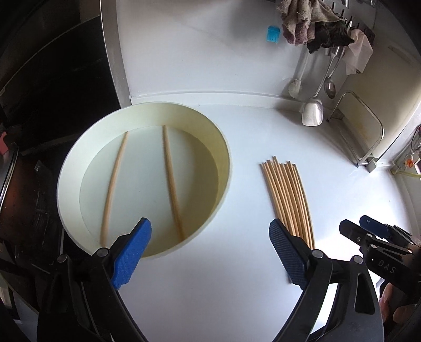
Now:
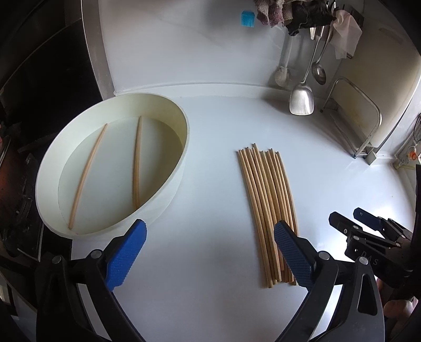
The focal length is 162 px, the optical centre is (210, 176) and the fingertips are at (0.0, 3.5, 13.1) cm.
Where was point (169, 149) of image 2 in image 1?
[202, 163]
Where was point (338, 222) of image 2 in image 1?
[351, 230]
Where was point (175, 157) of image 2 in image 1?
[211, 172]
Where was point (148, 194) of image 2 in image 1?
[189, 211]
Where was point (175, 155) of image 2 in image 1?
[210, 169]
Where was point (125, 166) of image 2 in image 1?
[157, 179]
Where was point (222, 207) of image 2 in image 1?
[253, 219]
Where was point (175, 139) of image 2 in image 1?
[205, 152]
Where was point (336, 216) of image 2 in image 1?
[347, 224]
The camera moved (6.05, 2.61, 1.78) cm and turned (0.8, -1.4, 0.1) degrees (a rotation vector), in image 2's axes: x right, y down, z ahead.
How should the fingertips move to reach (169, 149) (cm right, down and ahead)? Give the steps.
In image 1: (202, 163)
Lens distortion: small
Without the rotation = (202, 163) rotated by (-0.8, 1.4, -0.1) degrees = (206, 165)
Disparity in x = 206 − 169 = 37 px
Pixels from centre = 206 − 210 = -4 px
Depth = (focal length × move right − pixels from centre × move ahead) ÷ disparity = (162 × 6.05 − (-4) × 1.78) ÷ 37 = (980.1 − (-7.12)) ÷ 37 = 987.22 ÷ 37 = 26.7 cm
Right of the camera ≈ -6.9 cm
Down from the camera ≈ -4.5 cm
Offset = (right, down, depth) − fingertips = (-6.9, -4.5, 26.7) − (0.0, 3.5, 13.1) = (-6.9, -8.0, 13.6) cm
Is that point where the fingertips would close? no
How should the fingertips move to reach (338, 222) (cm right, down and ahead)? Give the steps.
In image 1: (351, 230)
Lens distortion: too large to triangulate
Depth by eye ≈ 14.0 cm
Right of the camera ≈ 15.1 cm
Down from the camera ≈ 5.4 cm
Offset = (right, down, depth) − fingertips = (15.1, 5.4, 14.0) − (0.0, 3.5, 13.1) = (15.1, 1.9, 0.9) cm
Is that point where the fingertips would close? no
